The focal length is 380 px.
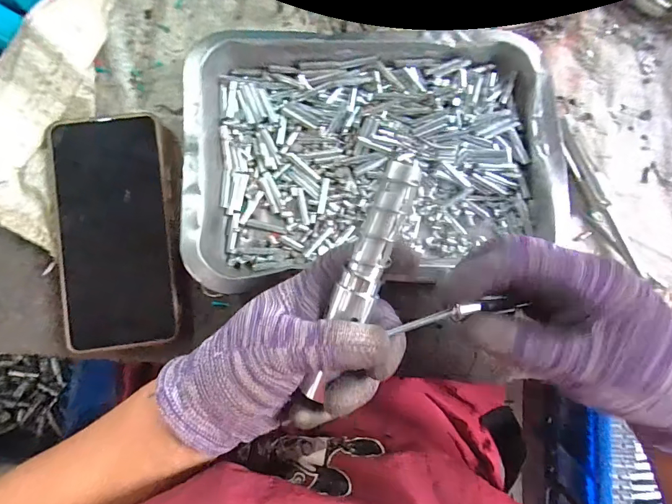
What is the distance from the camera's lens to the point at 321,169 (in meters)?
0.283

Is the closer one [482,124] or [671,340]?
[671,340]

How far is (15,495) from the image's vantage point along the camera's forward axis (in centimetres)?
21.6

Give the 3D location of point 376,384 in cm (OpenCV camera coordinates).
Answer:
(2.1, 6.8, 19.6)

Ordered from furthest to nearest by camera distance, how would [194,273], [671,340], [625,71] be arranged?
[625,71], [194,273], [671,340]

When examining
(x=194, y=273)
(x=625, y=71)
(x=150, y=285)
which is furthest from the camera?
(x=625, y=71)

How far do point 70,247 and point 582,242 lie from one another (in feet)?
1.209

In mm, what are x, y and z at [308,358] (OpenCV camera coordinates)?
(-12, 48, 172)

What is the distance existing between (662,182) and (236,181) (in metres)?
0.323

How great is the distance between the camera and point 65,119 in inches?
10.90

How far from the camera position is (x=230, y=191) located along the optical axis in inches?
10.73

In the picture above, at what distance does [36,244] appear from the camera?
0.270m

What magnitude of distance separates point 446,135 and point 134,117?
8.82 inches

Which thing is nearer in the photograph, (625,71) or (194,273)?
(194,273)

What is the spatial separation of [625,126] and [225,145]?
1.017ft

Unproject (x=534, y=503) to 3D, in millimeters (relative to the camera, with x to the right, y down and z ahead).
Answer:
(267, 337, 504)

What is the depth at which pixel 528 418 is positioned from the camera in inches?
21.77

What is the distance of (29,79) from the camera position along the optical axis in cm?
26.2

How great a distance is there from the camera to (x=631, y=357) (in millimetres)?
154

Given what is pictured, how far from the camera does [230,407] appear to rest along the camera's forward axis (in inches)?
7.07

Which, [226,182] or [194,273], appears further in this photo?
[226,182]

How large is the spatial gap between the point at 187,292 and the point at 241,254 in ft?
0.157

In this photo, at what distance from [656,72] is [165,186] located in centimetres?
39.3
